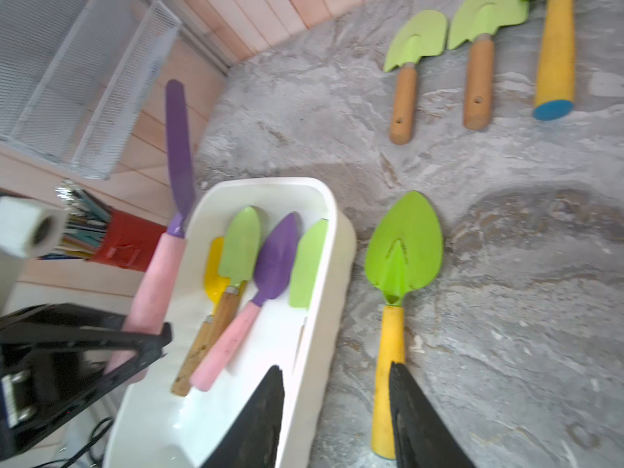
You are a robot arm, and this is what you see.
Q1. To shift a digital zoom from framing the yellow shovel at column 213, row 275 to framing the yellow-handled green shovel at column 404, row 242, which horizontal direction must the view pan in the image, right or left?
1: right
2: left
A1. 1: right

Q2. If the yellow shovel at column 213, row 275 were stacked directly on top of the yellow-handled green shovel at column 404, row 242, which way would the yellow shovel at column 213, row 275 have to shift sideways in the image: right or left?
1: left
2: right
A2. 2: right

